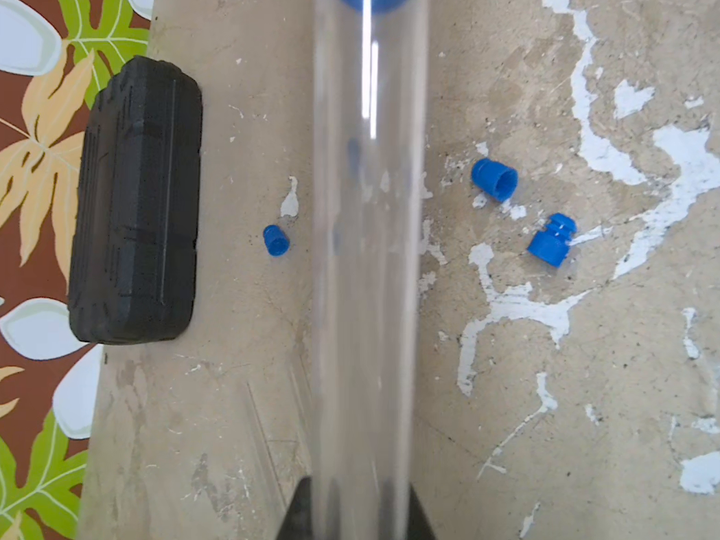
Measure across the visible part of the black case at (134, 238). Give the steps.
True size ≈ 24.0 cm
Endpoints: (128, 343), (146, 57)
Size in the image = √((146 − 128)² + (343 − 57)²) = 287 px
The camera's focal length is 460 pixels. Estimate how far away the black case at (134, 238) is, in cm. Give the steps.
Depth = focal length × true size / size in the image = 460 × 24.0 / 287 = 38.5 cm
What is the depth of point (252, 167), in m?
0.392
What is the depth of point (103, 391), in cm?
53.1
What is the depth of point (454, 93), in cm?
26.4
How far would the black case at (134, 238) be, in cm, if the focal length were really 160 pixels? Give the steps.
Depth = focal length × true size / size in the image = 160 × 24.0 / 287 = 13.4 cm
